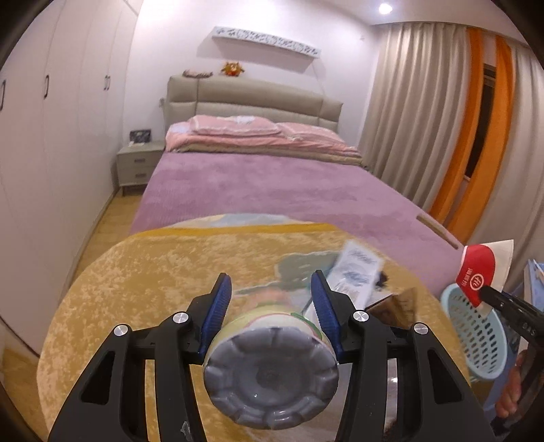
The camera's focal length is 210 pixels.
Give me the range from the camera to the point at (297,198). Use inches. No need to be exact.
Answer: It's roughly 37 inches from the lens.
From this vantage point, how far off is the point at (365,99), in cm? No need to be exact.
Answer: It's roughly 222 centimeters from the lens.
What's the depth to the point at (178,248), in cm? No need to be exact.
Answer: That's 27 centimeters.
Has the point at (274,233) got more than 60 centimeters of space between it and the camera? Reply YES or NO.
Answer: NO.
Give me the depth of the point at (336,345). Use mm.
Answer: Close to 69 millimeters.
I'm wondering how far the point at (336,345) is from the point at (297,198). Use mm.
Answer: About 890 millimeters, straight-line.
